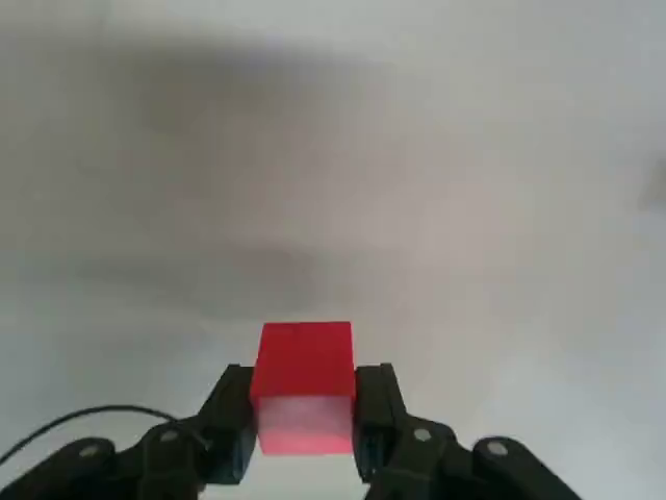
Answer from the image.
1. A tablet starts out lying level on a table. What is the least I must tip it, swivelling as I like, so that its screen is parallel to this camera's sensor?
Approx. 32 deg
